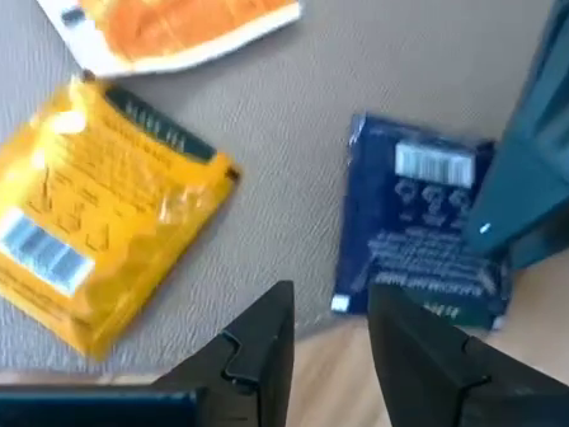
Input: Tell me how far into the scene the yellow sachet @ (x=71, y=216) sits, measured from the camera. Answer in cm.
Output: Depth: 13.3 centimeters.
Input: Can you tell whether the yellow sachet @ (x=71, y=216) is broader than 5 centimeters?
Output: yes
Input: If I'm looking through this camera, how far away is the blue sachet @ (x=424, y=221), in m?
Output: Close to 0.152 meters.
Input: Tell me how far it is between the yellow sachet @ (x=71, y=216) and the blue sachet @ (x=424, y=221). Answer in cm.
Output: Estimated: 12.2 centimeters.
